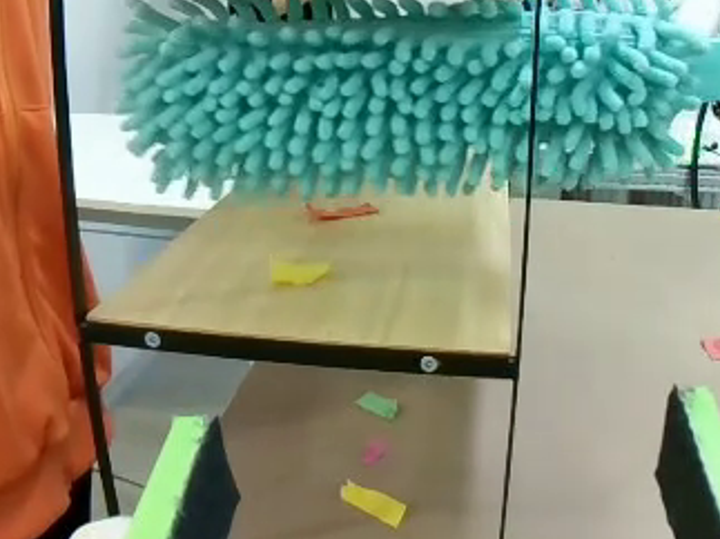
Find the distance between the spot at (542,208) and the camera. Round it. Estimated at 108 centimetres.
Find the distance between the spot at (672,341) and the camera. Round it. Estimated at 70 centimetres.
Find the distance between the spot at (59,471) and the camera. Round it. Estimated at 60 centimetres.
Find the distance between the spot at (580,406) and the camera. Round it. Estimated at 60 centimetres.
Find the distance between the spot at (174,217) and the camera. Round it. Estimated at 111 centimetres.
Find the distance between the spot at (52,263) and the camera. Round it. Estimated at 61 centimetres.
